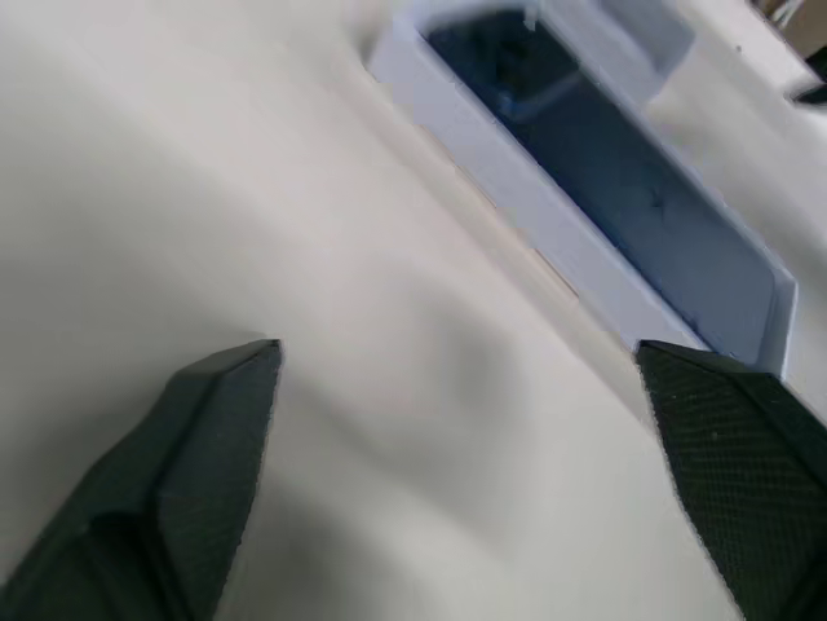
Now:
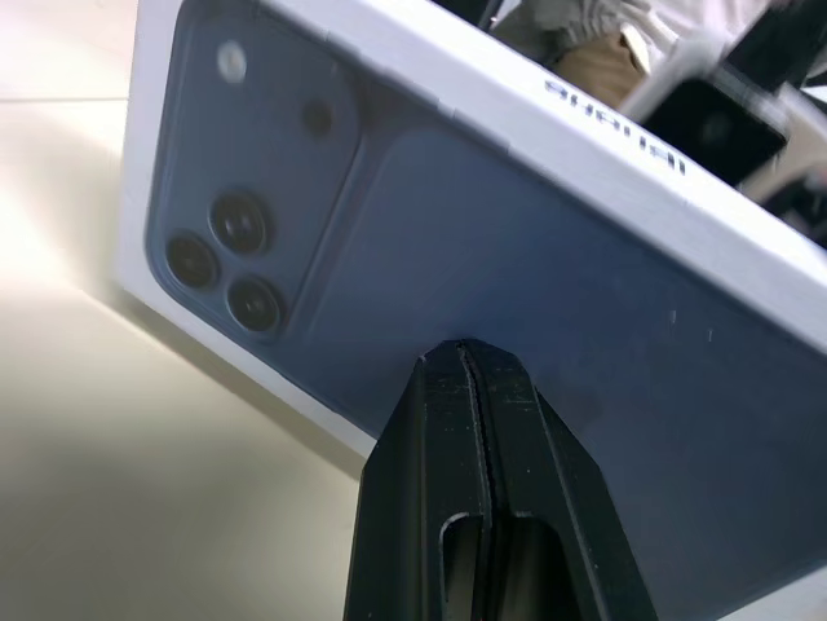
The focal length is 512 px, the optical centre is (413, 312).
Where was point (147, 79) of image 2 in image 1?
out of view
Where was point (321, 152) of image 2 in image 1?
out of view
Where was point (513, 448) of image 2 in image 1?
on the gripper
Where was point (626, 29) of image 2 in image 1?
out of view
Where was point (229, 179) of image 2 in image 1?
out of view
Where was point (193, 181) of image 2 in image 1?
out of view
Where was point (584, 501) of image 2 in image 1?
on the gripper
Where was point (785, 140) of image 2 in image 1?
out of view
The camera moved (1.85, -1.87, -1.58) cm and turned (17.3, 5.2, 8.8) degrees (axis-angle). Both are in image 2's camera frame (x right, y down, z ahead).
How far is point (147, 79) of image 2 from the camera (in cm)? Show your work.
Match in image 1: out of view, so can't triangulate
Estimated depth ≈ 10.5 cm
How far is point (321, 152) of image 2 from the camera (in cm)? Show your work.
Match in image 1: out of view, so can't triangulate
Estimated depth ≈ 9.7 cm
